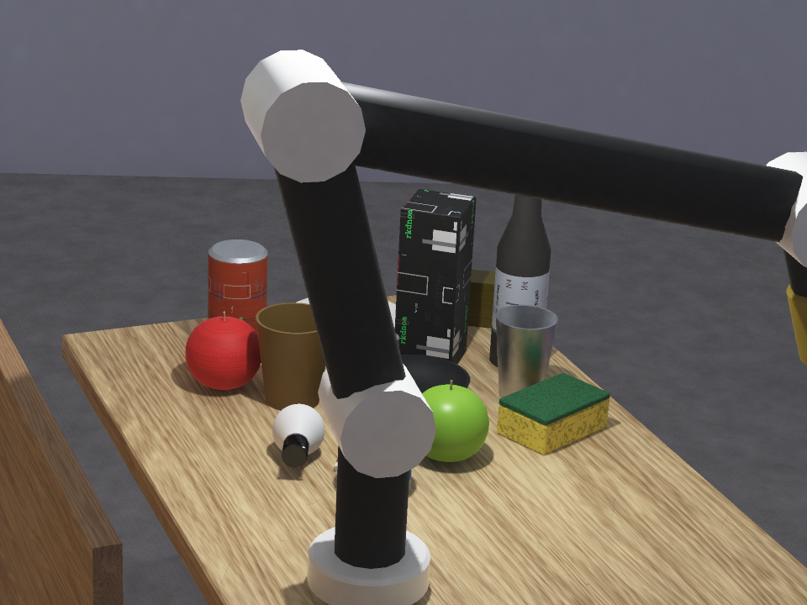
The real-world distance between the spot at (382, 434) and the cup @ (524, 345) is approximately 0.46 m.
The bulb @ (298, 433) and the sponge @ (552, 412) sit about 0.27 m from each other.
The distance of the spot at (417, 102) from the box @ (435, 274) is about 0.56 m.
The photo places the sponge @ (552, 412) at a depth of 1.96 m.
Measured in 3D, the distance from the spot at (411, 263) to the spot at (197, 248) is 2.10 m.
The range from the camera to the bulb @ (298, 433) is 1.90 m.
